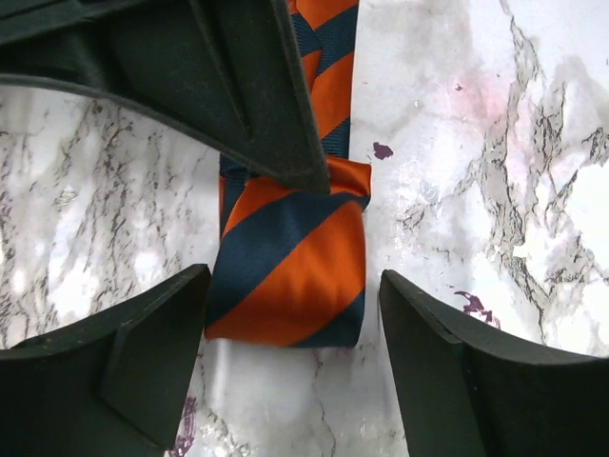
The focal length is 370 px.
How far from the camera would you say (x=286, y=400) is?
0.500 feet

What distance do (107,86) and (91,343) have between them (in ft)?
0.236

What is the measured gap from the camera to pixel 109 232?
6.28 inches

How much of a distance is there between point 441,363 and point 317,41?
0.148m

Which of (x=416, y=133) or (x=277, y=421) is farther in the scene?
(x=416, y=133)

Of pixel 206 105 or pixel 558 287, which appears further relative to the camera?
pixel 558 287

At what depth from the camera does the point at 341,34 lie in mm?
174

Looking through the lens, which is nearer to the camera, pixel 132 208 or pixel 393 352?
pixel 393 352

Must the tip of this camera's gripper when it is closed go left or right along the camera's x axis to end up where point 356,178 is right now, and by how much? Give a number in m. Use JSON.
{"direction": "right", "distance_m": 0.025}

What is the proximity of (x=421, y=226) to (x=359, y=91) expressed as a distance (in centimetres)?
6.9

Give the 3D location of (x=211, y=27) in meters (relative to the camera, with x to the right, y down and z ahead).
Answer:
(-0.024, -0.051, 0.092)

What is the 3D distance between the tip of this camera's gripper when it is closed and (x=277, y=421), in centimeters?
5.8

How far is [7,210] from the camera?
15.9 cm

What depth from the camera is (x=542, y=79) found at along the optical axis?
7.03 inches

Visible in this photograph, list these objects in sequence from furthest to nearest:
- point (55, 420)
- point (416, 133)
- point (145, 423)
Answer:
point (416, 133) → point (145, 423) → point (55, 420)

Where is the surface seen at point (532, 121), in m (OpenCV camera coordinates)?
(0.107, -0.053, 0.175)

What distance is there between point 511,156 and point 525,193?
0.061 feet

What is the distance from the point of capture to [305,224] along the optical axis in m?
0.128

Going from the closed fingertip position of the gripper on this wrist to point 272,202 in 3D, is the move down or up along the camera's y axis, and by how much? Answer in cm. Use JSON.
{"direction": "up", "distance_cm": 3.0}

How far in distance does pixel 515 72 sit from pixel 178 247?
7.00 inches

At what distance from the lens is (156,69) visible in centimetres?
10.2

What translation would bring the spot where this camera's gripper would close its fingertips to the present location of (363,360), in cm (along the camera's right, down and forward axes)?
(3.0, 3.5, 0.7)

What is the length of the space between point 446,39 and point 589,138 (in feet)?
0.271

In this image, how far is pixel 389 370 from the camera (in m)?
0.156

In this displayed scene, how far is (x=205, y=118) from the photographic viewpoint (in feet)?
0.370

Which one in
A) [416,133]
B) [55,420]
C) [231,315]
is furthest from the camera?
[416,133]

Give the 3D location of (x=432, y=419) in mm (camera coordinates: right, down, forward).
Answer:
(30, 45, 89)
